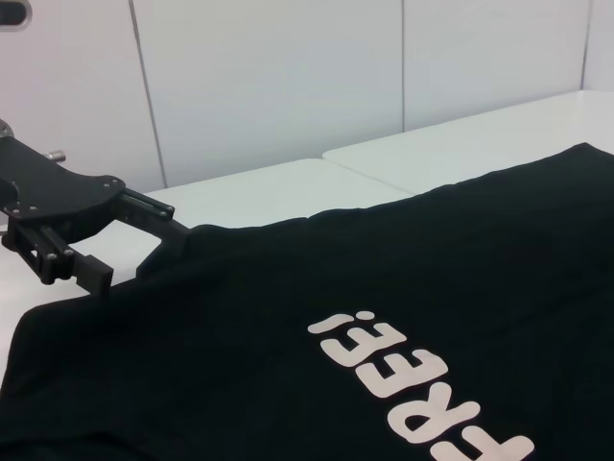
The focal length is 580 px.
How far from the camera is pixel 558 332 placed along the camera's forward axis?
384 millimetres

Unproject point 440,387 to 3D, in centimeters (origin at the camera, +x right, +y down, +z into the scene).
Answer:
(7.5, 9.1, 34.2)

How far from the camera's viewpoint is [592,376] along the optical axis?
341 mm

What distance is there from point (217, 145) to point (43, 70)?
235mm

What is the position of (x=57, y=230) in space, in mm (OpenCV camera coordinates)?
(-174, -1, 399)

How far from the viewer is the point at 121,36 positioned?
733 mm

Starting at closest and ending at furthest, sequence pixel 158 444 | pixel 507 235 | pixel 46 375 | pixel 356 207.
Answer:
1. pixel 158 444
2. pixel 46 375
3. pixel 507 235
4. pixel 356 207

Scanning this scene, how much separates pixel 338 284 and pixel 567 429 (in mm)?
210

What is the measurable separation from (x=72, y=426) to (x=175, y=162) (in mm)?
526

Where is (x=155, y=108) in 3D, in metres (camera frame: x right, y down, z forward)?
(-0.209, -0.165, 0.778)

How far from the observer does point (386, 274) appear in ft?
1.581

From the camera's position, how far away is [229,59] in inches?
31.38

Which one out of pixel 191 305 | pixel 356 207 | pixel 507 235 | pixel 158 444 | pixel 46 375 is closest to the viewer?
pixel 158 444

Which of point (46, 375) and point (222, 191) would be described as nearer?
point (46, 375)

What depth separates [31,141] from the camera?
73.0 centimetres

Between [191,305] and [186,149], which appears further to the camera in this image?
[186,149]

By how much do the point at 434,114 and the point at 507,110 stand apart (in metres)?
0.134

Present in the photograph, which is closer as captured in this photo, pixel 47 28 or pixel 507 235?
pixel 507 235

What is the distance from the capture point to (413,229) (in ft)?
1.856

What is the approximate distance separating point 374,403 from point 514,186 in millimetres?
401

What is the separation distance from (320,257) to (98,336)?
0.195 metres

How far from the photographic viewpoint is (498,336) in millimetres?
387

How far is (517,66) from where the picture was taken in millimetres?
1010
